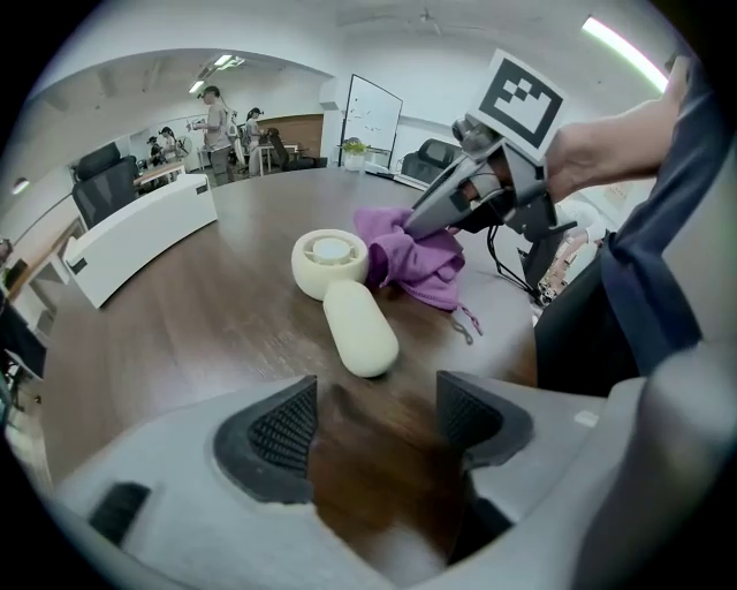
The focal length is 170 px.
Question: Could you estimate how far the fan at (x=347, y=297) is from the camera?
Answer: roughly 128 millimeters

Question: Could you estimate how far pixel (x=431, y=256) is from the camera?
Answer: roughly 182 millimeters

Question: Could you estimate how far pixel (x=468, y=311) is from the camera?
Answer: roughly 182 millimeters

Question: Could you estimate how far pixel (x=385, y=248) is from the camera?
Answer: roughly 154 millimeters

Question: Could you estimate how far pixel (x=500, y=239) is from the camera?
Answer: roughly 431 millimeters

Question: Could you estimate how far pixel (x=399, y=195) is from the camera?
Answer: roughly 500 millimeters

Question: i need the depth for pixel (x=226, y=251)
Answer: roughly 187 millimeters

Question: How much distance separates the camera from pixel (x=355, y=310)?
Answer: roughly 122 millimeters

